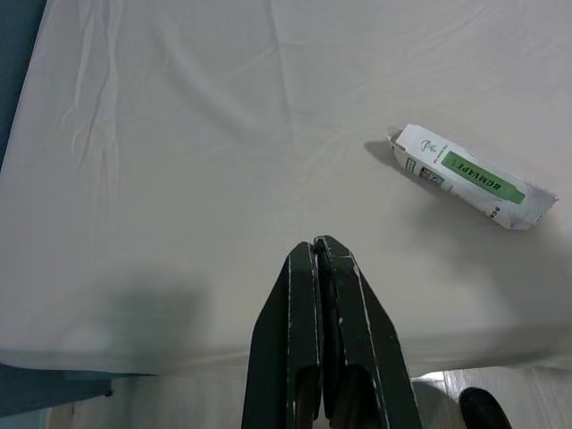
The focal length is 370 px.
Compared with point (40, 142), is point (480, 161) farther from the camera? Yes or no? no
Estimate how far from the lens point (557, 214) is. The depth is 32.7cm.
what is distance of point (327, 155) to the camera 39.5cm.
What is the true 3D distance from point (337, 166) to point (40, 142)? My estimate is 40.6cm.
